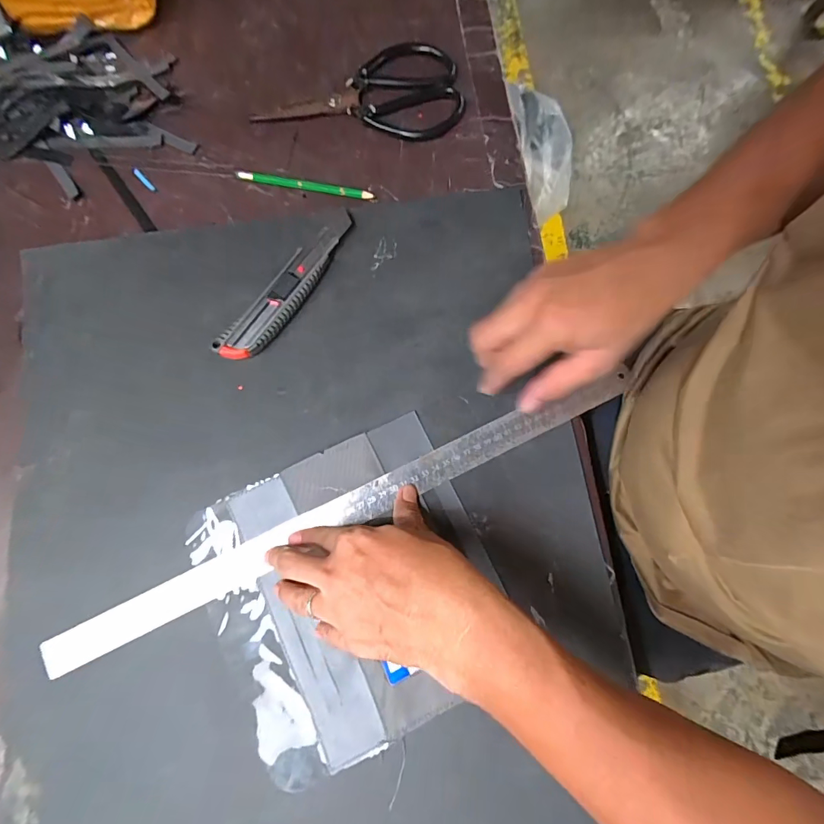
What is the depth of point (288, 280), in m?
0.390
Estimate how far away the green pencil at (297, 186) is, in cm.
42.7
